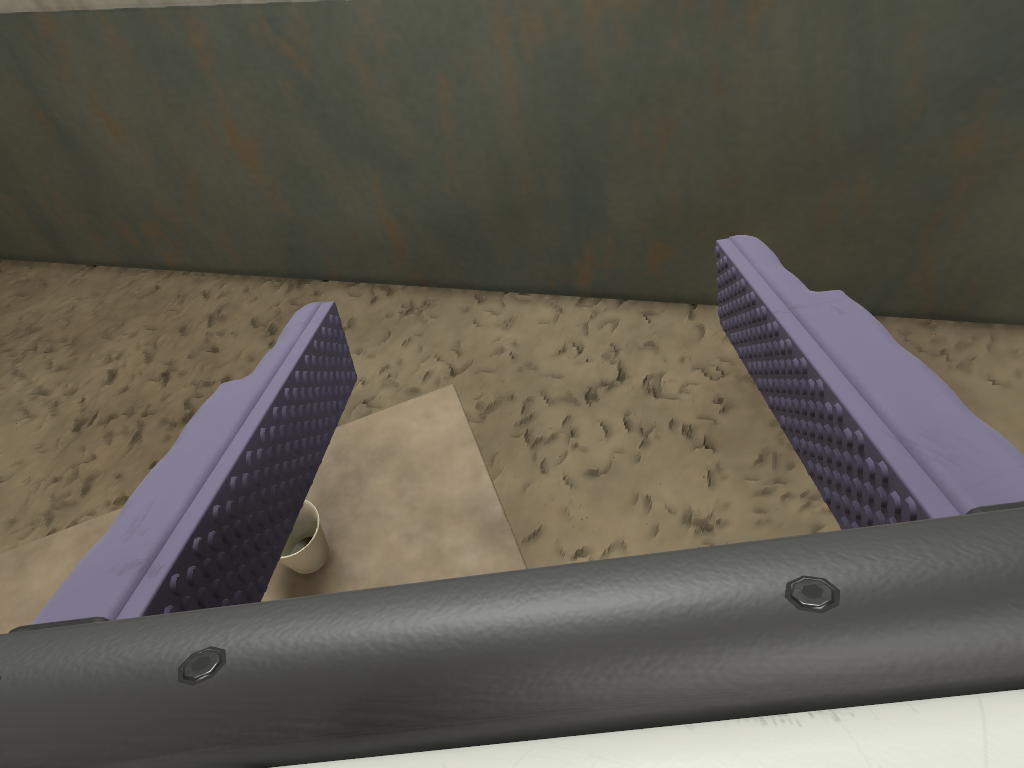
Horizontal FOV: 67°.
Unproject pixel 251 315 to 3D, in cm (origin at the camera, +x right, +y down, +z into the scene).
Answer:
(-69.4, -18.2, 204.8)

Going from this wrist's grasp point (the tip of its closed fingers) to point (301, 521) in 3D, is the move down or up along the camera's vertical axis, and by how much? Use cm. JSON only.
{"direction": "down", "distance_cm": 14.0}

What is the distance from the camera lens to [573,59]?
4.607ft

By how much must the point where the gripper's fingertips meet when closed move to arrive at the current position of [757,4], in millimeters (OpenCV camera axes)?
(396, -599, 1046)

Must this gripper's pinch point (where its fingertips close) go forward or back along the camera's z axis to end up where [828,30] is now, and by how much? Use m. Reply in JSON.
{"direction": "forward", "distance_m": 1.053}

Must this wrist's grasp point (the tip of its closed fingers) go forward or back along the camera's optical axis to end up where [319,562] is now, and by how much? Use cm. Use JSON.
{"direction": "forward", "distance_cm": 45.3}

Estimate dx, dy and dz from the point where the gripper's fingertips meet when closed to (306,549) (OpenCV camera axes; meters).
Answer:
(-0.172, 0.155, 0.421)

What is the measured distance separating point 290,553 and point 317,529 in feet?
0.221

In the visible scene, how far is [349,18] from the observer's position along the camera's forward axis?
144.3 centimetres

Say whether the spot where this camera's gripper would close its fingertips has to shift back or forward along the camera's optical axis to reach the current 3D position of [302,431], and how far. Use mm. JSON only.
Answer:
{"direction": "back", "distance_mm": 40}

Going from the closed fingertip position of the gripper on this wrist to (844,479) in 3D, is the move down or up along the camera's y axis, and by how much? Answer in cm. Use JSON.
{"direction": "down", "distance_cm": 3.4}

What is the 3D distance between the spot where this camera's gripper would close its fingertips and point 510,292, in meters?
1.756

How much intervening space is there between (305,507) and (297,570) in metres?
0.055

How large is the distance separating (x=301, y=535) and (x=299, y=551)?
0.065 m

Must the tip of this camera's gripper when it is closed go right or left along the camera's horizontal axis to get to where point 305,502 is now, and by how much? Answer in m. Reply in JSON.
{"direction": "left", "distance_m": 0.179}

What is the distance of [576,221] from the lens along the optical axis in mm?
1712

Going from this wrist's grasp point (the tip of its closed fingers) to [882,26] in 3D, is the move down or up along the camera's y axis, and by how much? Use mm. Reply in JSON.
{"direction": "up", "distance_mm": 555}

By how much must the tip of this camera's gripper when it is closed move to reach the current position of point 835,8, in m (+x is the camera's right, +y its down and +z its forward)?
(0.513, -0.581, 1.023)

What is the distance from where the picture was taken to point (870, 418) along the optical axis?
4.47 inches

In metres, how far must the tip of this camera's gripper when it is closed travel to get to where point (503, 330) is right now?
1.674
